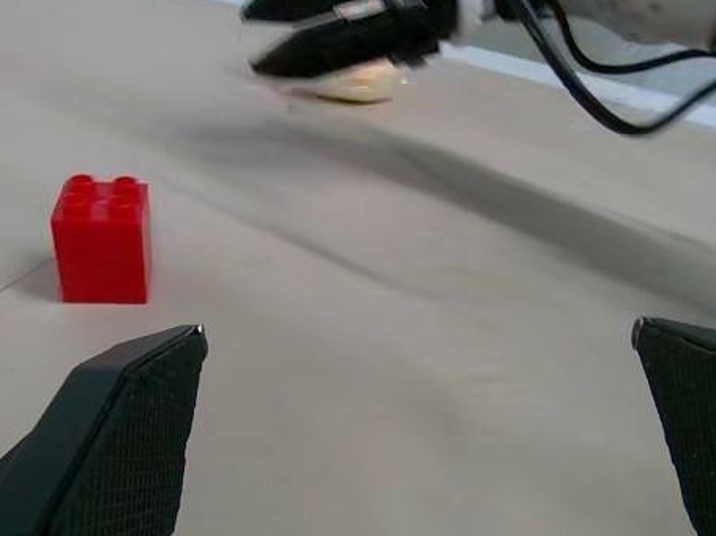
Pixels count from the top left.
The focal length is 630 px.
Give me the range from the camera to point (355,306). approximately 10.7 inches
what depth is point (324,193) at approximately 14.4 inches
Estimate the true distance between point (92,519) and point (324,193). approximately 12.3 inches
